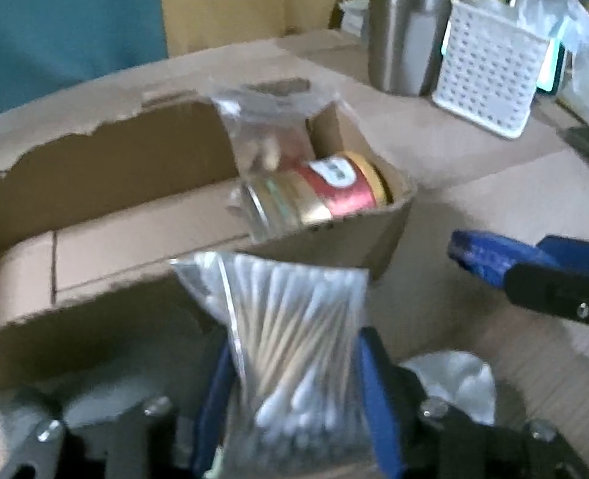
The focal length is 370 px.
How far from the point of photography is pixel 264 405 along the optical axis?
0.102 m

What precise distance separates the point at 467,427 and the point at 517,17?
1.096ft

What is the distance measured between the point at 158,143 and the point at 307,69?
231 millimetres

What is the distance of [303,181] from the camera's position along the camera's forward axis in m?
0.173

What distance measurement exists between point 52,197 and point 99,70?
270 millimetres

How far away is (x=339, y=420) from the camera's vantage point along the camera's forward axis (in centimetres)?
10.3

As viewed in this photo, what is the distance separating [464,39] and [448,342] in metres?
0.260

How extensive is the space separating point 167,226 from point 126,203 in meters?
0.037

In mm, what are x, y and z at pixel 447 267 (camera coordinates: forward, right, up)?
(216, 96, -18)

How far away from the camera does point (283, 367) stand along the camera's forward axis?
0.351 feet

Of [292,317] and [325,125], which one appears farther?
[325,125]

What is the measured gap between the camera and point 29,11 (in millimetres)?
272

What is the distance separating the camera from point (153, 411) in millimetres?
73

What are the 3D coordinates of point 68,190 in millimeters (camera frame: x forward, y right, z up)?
(205, -146, 32)

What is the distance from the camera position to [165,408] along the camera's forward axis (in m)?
0.075

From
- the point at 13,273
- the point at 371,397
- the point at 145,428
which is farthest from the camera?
the point at 13,273

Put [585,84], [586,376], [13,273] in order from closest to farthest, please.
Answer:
[586,376] → [13,273] → [585,84]

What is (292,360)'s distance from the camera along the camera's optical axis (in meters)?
0.108

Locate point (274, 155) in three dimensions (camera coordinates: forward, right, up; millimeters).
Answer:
(209, -12, 49)

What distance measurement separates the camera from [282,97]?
0.205 m

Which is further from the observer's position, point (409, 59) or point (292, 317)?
point (409, 59)

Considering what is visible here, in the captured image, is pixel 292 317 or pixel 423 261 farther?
pixel 423 261

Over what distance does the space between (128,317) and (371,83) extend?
331mm
